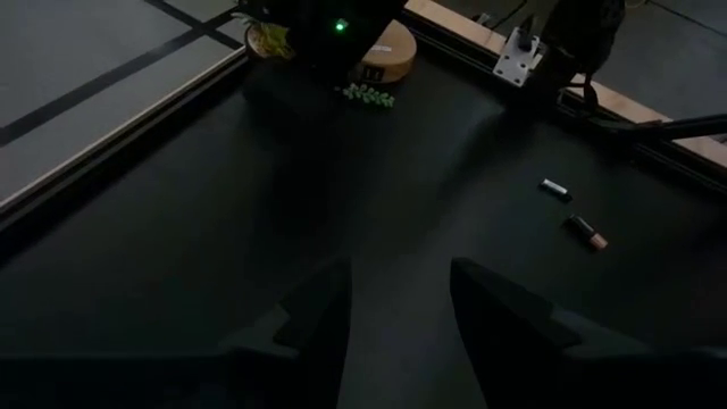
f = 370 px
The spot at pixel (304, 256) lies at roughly 35.2 cm from the camera.
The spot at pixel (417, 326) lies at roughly 33.8 cm from the camera.
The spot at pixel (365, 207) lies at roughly 40.1 cm from the camera.
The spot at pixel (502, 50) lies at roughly 65.4 cm from the camera.
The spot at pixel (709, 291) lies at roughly 44.9 cm from the camera.
